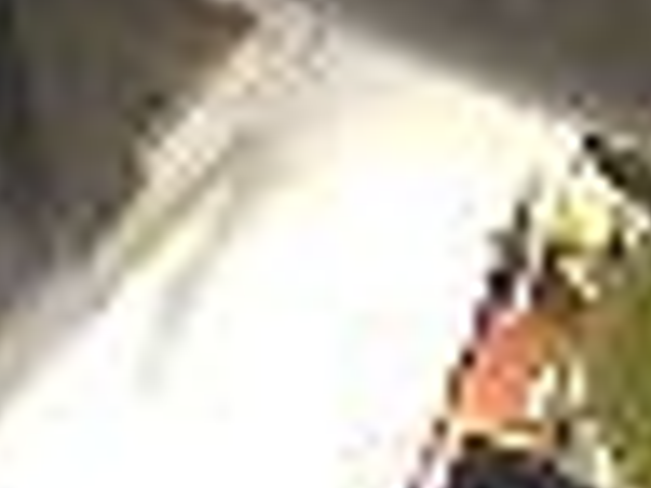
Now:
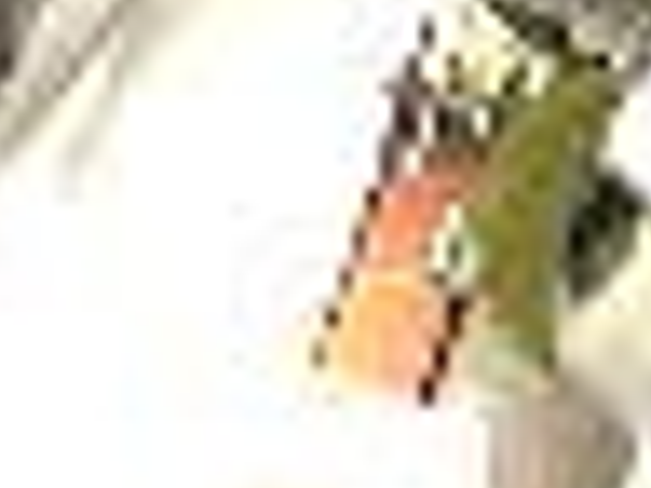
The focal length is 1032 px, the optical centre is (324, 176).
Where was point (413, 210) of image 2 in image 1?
[509, 361]
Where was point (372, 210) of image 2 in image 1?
[467, 365]
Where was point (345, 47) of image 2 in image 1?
[452, 203]
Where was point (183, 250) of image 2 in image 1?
[276, 392]
